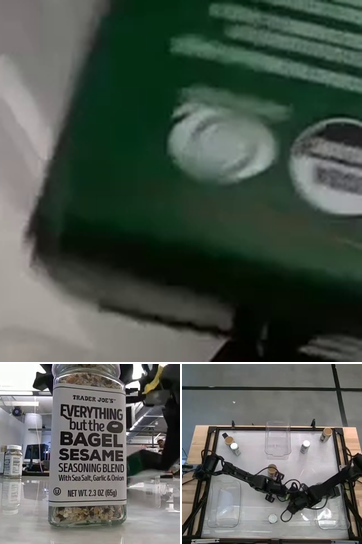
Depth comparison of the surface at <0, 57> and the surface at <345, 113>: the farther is the surface at <0, 57>.
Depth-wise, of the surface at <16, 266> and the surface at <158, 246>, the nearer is the surface at <158, 246>.
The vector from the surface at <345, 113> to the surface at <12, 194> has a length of 7.0cm.
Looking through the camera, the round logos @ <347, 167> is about 9.7cm away.
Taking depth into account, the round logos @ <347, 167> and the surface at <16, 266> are 6.9cm apart.
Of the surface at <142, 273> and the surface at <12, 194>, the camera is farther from the surface at <12, 194>.
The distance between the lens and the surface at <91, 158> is 9.8cm.
